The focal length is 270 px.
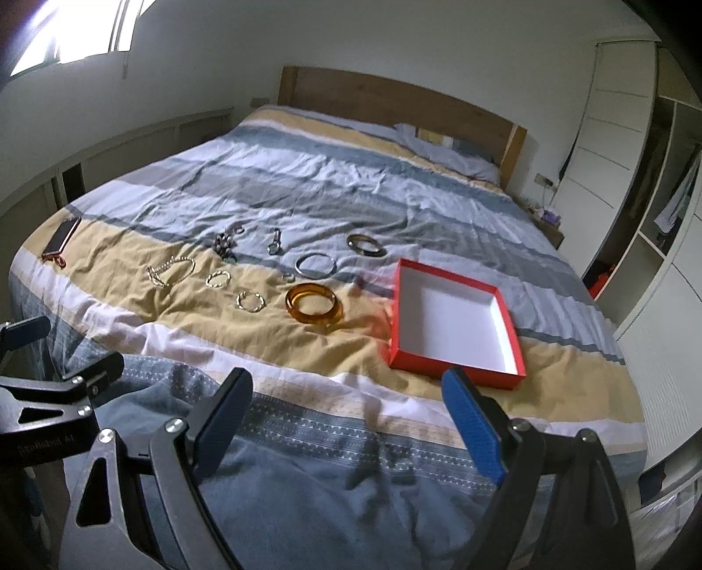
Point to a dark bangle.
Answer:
[367,245]

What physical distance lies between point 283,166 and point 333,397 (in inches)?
32.14

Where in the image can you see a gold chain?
(169, 270)

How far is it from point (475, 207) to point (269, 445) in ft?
3.451

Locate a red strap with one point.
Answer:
[60,260]

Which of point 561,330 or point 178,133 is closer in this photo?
point 561,330

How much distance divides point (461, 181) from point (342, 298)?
1230 mm

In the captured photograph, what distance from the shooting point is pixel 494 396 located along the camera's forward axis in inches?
12.55

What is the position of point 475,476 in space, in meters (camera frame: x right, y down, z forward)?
(0.142, 0.201, 0.224)

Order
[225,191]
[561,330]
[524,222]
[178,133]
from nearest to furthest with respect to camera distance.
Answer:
[561,330], [225,191], [524,222], [178,133]

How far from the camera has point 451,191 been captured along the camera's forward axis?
103.8 cm

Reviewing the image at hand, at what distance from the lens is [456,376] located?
10.6 cm

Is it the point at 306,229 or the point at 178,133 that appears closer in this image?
the point at 306,229

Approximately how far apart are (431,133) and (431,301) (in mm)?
1652

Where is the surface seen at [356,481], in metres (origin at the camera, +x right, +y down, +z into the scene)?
(0.009, 0.181, 0.216)

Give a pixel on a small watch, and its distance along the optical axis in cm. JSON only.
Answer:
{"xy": [275, 244], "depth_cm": 48.6}

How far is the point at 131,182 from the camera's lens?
1.922 ft

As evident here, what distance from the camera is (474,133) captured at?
1524 millimetres

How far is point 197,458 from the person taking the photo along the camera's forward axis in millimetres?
61

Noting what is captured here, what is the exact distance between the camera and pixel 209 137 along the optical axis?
166.7cm

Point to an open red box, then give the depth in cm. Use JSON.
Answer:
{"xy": [454, 318], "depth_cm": 43.2}

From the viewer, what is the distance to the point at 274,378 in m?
0.262

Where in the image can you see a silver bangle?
(316, 265)
